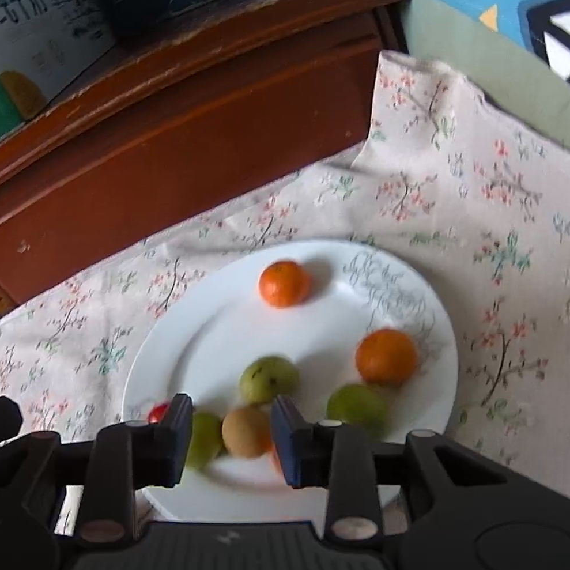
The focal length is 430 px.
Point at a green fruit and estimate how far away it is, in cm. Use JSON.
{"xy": [267, 378], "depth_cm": 22.2}
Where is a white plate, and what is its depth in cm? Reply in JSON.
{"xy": [219, 328], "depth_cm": 29.8}
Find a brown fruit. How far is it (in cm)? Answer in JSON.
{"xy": [244, 430], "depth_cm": 21.3}
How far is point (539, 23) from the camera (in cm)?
13.1
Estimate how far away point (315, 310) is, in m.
0.275
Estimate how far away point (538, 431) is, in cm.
16.5
